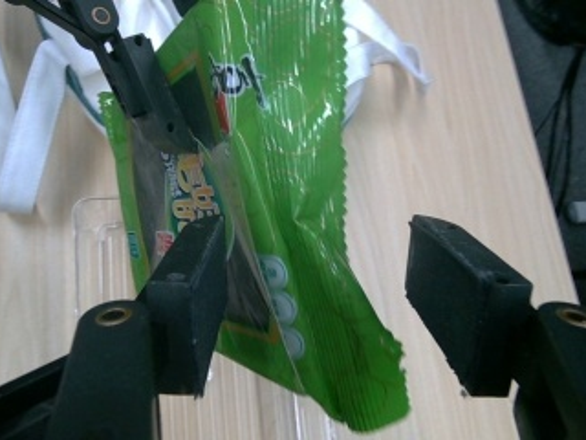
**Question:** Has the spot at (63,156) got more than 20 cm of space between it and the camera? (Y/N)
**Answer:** Y

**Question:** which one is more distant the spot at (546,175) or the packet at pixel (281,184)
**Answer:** The spot at (546,175)

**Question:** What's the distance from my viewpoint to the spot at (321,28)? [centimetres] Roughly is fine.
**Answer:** 10 cm

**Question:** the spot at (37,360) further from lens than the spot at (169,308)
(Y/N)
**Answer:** Y

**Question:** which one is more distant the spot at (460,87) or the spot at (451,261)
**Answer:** The spot at (460,87)

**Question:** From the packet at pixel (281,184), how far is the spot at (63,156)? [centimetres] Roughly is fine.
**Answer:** 30 cm

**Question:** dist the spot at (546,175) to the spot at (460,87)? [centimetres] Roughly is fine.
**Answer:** 105 cm

